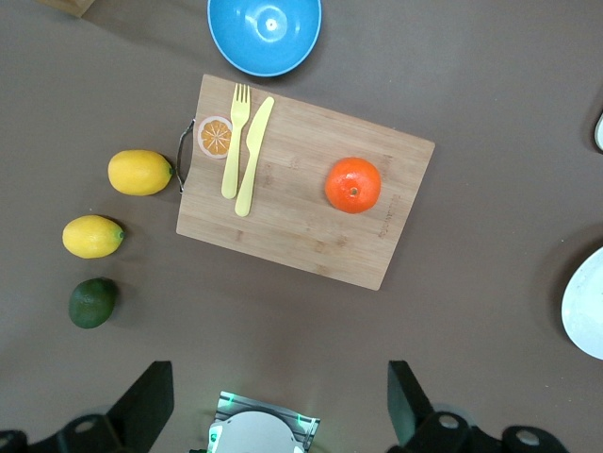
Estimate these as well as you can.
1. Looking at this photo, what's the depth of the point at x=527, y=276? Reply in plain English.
Depth: 567 millimeters.
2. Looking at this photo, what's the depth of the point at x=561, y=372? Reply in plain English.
Depth: 620 millimeters.
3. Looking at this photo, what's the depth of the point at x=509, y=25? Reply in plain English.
Depth: 460 millimeters.
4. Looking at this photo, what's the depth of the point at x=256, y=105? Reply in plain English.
Depth: 494 millimeters.
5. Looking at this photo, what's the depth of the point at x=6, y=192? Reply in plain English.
Depth: 562 millimeters.
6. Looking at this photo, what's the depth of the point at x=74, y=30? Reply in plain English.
Depth: 486 millimeters.
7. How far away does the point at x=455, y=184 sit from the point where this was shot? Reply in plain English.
It's 527 millimeters away.
